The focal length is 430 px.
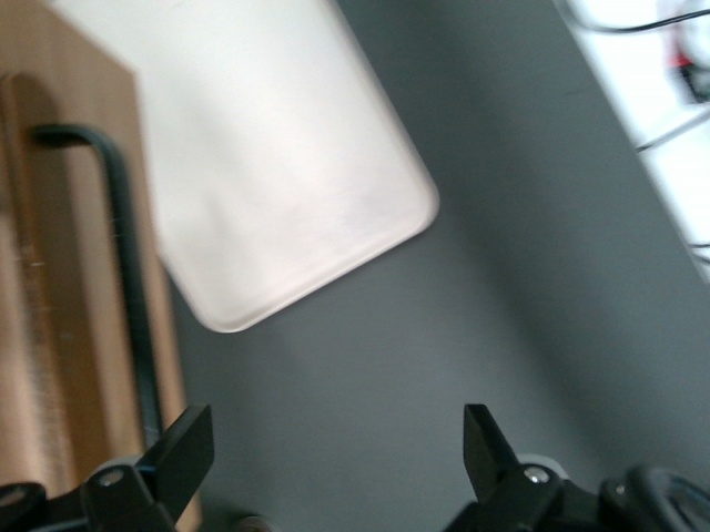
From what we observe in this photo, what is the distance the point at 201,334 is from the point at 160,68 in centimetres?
27.7

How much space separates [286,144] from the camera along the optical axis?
1.439ft

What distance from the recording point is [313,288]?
0.451 metres

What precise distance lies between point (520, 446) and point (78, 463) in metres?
0.429

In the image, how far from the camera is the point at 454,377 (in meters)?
0.462

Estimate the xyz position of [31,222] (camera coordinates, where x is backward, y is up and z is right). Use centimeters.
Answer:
(-17.5, 1.8, -13.6)

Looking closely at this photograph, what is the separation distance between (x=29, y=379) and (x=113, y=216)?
0.077m

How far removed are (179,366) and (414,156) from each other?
1.098 ft

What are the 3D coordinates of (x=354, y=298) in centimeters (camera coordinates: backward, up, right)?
(-45.4, -3.4, -0.6)

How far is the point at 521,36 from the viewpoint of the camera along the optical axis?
1.425 feet

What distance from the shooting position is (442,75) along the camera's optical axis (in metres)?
0.436

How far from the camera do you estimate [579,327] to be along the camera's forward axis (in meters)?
0.459

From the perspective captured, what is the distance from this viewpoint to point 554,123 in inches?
17.38

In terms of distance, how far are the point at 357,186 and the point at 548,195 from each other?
20.1 cm

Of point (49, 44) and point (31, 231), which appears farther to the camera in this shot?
point (49, 44)

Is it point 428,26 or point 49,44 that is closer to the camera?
point 49,44

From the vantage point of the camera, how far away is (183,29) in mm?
428

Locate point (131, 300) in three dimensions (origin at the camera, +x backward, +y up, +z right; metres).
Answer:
(-0.202, -0.016, -0.109)

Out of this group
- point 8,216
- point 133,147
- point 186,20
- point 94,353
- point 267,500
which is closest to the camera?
point 8,216

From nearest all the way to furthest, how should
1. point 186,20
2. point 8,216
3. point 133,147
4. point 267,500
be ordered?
point 8,216 < point 133,147 < point 186,20 < point 267,500

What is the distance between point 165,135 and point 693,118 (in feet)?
1.797

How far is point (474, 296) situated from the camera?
0.455 metres
